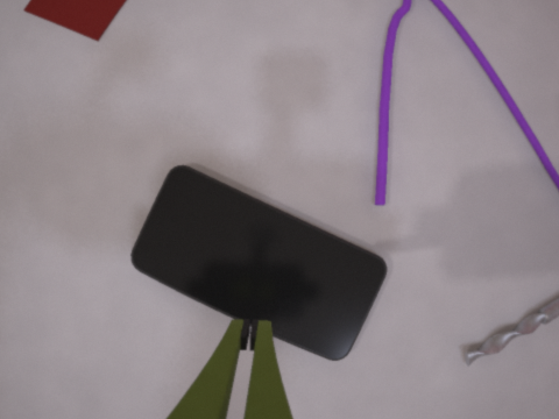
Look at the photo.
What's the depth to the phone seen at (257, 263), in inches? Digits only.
8.6
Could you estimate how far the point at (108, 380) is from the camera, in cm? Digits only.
21.7
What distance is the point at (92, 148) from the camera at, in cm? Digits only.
22.7
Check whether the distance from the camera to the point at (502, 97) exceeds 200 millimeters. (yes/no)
Yes.
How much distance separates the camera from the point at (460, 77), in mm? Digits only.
241
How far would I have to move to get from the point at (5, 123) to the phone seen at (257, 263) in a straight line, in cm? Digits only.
20.3
